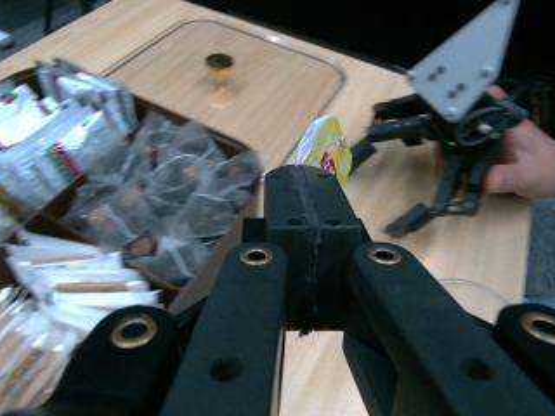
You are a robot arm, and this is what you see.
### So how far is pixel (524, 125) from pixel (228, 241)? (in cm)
26.0 cm.

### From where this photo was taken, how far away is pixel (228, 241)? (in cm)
25.0 cm.

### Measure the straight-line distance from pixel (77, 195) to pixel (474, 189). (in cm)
30.5 cm.

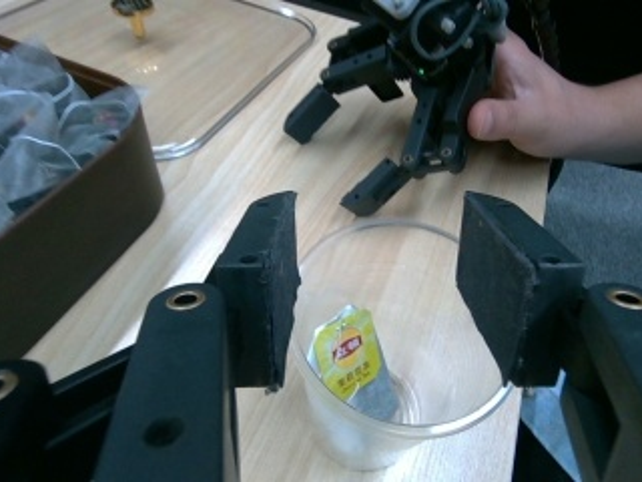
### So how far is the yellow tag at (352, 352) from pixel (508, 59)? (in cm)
20.6 cm.

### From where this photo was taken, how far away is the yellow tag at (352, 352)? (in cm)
17.1 cm.

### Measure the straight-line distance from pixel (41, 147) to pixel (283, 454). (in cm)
16.9 cm.

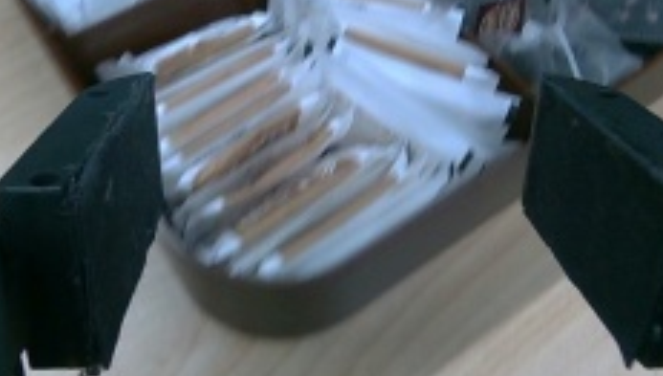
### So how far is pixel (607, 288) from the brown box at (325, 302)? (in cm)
10.9 cm.

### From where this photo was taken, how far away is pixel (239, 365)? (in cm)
21.6 cm.

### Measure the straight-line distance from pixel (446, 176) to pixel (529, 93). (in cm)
4.4 cm.

